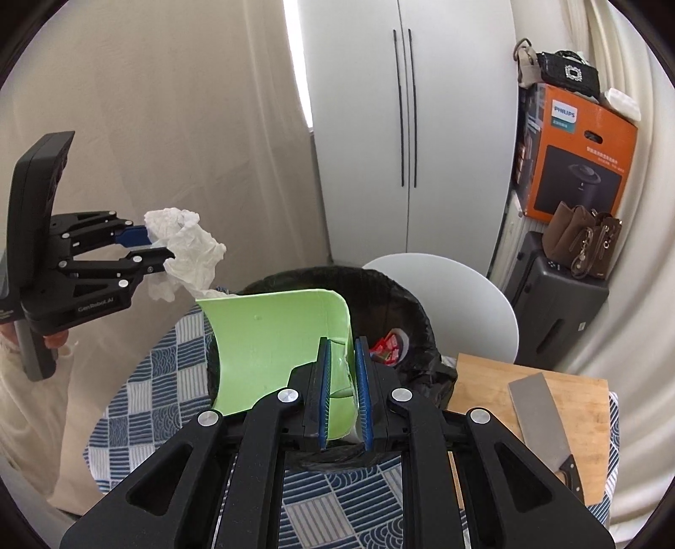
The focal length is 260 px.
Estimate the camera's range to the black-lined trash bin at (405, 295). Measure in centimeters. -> 28.5 centimeters.
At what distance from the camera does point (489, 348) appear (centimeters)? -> 42.4 centimeters.
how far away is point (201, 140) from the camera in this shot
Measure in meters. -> 0.667 meters.
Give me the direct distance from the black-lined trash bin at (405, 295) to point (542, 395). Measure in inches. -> 12.3 inches.
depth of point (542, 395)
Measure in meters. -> 0.294 meters.
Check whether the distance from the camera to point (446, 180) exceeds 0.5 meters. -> Yes.
